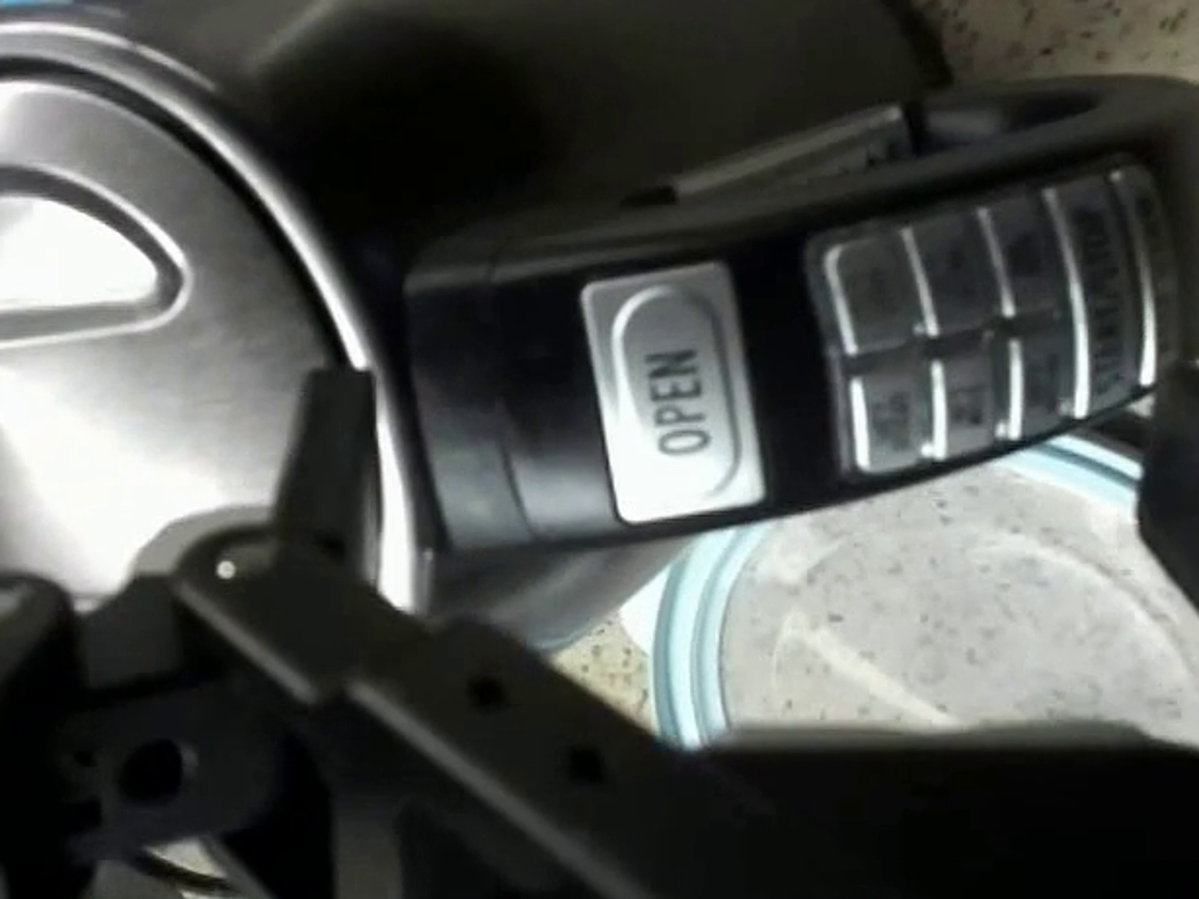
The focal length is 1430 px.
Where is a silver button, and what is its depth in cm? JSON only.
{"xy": [889, 392], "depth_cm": 16.6}
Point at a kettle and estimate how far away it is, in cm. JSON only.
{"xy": [542, 158], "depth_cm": 20.4}
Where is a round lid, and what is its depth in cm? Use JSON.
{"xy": [67, 338], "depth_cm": 19.0}
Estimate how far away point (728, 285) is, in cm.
16.4
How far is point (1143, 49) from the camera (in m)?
0.34
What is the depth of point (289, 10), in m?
0.20
